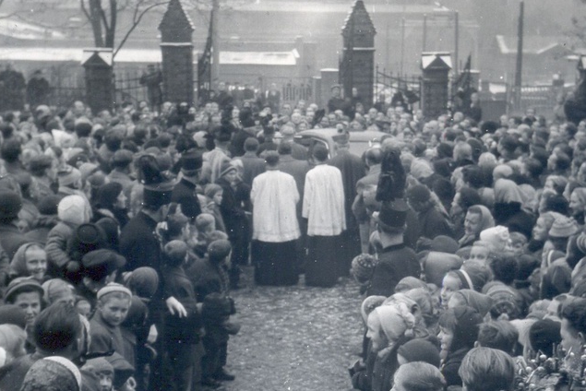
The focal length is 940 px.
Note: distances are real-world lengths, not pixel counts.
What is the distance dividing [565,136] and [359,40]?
1026 cm

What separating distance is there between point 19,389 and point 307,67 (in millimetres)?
39251

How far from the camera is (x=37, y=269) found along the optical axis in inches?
242

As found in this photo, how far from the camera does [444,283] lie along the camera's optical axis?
6179 millimetres

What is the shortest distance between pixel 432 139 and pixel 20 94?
11504 mm

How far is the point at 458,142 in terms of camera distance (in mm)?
11350

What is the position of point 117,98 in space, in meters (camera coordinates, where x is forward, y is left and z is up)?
(25.26, 4.69, 2.61)

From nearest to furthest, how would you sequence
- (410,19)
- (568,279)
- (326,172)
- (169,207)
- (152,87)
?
(568,279), (169,207), (326,172), (152,87), (410,19)

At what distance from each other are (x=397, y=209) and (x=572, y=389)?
3334 millimetres

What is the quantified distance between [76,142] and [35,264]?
560cm

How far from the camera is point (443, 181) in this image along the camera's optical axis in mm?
9725

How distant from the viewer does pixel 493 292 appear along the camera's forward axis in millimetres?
5966

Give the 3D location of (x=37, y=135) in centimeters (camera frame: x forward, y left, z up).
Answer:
(1204, 325, 77)

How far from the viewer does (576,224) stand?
766 centimetres

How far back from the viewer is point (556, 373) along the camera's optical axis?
425cm

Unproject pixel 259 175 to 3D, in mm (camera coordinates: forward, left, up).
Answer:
(10853, 383, 229)

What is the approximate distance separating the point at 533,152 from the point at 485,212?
341 cm

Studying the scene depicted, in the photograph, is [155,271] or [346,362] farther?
[346,362]

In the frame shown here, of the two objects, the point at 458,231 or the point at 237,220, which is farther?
the point at 237,220

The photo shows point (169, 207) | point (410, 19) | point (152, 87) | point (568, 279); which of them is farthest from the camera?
point (410, 19)

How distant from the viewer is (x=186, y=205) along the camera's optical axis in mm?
9160

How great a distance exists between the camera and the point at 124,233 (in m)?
7.36

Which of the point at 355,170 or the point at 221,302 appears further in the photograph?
the point at 355,170
